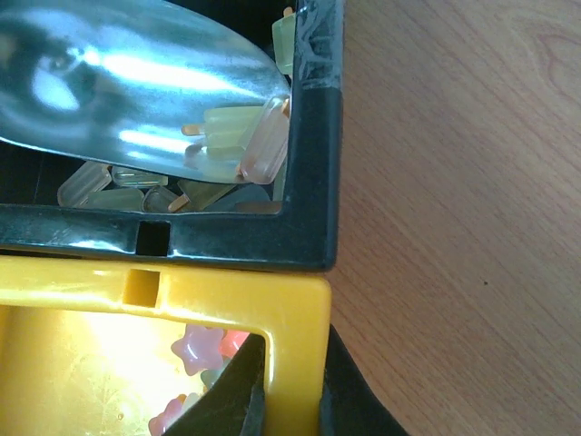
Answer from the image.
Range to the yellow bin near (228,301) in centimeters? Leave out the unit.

6.8

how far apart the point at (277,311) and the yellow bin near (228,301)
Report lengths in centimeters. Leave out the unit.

1.0

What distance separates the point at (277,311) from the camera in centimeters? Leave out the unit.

6.6

